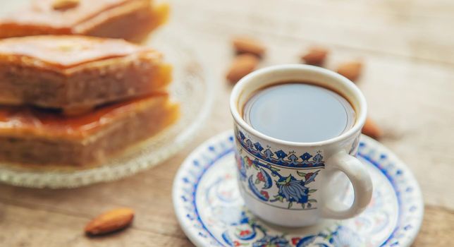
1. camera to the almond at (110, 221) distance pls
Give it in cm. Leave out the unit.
40.5
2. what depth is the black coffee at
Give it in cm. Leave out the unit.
38.0
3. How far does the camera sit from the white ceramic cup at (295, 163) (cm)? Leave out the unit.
36.2
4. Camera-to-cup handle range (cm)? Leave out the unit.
35.5
